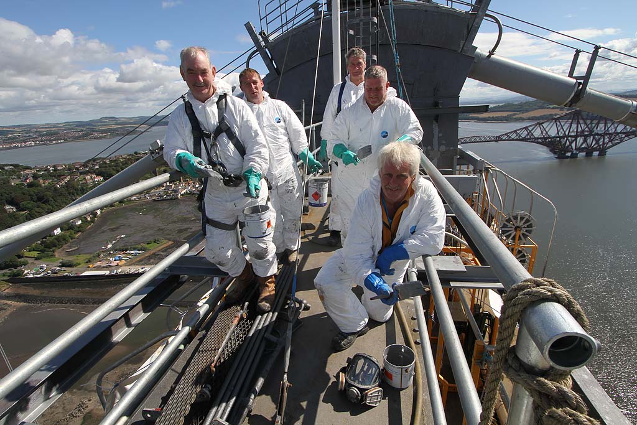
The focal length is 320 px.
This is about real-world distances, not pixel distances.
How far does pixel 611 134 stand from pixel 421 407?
45.3 meters

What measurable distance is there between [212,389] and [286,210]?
1.98 meters

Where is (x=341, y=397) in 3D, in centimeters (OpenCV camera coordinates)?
(15, 124, 217)

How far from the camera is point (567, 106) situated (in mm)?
9203

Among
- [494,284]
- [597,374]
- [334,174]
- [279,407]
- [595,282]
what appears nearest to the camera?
[279,407]

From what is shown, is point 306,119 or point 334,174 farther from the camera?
point 306,119

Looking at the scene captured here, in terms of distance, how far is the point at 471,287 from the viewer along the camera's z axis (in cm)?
262

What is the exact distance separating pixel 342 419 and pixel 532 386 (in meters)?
1.63

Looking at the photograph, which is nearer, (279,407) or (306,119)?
(279,407)

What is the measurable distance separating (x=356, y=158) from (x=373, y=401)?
203cm

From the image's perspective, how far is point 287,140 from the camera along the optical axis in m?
3.64

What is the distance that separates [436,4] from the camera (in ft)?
25.2

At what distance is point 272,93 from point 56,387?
8256 mm

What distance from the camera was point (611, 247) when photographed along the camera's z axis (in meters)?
18.7

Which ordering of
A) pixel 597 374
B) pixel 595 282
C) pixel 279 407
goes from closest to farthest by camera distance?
pixel 279 407, pixel 597 374, pixel 595 282

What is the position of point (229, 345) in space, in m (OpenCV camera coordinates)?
(-0.64, 0.96, 2.33)

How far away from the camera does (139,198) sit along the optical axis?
57.9 meters

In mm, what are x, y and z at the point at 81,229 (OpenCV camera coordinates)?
(-31697, 2333, 43312)

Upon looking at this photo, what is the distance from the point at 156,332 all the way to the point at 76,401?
5498mm

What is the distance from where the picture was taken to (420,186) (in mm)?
2107

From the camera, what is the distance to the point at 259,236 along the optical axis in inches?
104

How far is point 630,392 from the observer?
473 inches
